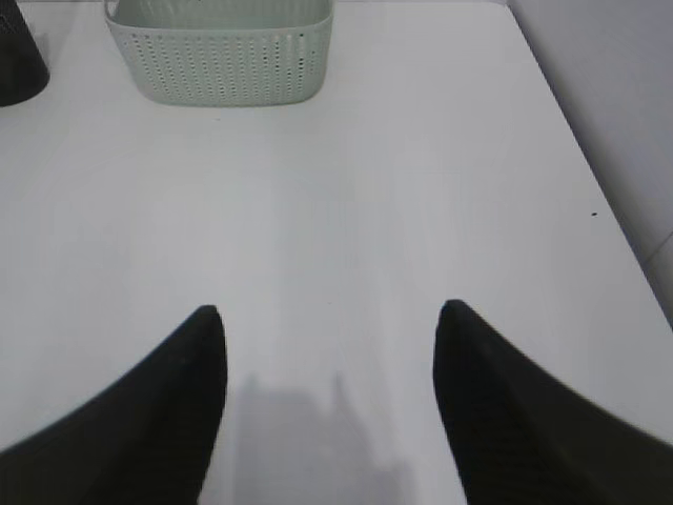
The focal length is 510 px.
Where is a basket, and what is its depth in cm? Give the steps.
Pixel: (222, 47)
Edge pixels: (121, 53), (328, 53)
Span in pixels = 328 - 121 = 207 px
Real span ≈ 18.4 cm
Distance from the camera = focal length * real span / span in pixels = 510 * 18.4 / 207 = 45.3 cm
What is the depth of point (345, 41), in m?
0.58
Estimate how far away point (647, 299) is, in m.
0.39
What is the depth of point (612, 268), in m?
0.40
